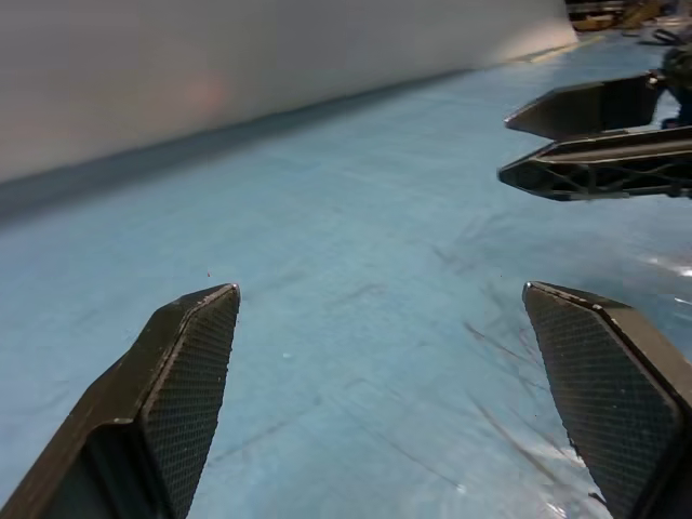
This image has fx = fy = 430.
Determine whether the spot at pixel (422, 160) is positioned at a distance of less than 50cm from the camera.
Yes
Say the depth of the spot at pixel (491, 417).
Approximately 15.9cm
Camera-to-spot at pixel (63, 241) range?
Approximately 32.2cm
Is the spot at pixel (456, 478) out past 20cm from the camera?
No
